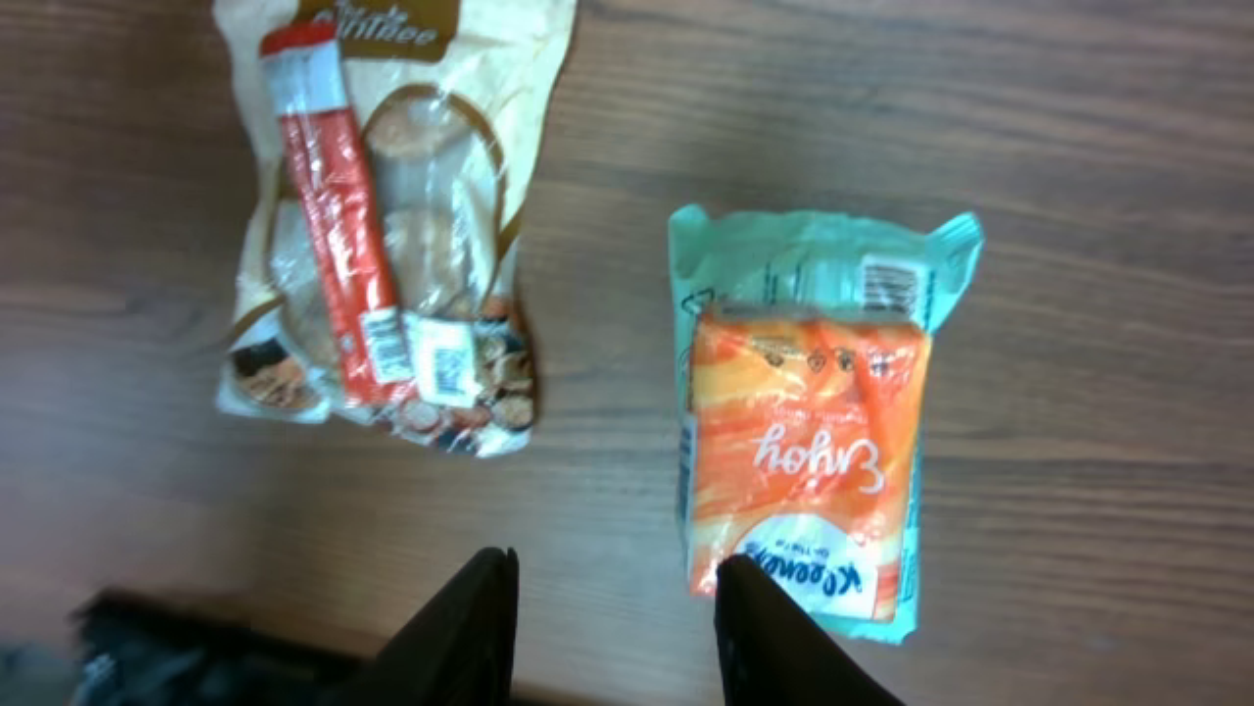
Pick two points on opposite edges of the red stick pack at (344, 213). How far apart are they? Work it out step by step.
Physical size ≈ 2.8 cm
Edge pixels: (308, 222), (375, 206)
Size in the image = √((375 - 308)² + (222 - 206)²) = 69 px
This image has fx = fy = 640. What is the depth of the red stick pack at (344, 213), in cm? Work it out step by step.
Distance from the camera = focal length · physical size / size in the image = 640 · 2.8 / 69 = 26.0 cm
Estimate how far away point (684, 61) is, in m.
0.254
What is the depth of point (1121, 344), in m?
0.252
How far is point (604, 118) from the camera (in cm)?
26.7
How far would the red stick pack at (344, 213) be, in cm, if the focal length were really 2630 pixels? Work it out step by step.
Distance from the camera = focal length · physical size / size in the image = 2630 · 2.8 / 69 = 106.7 cm
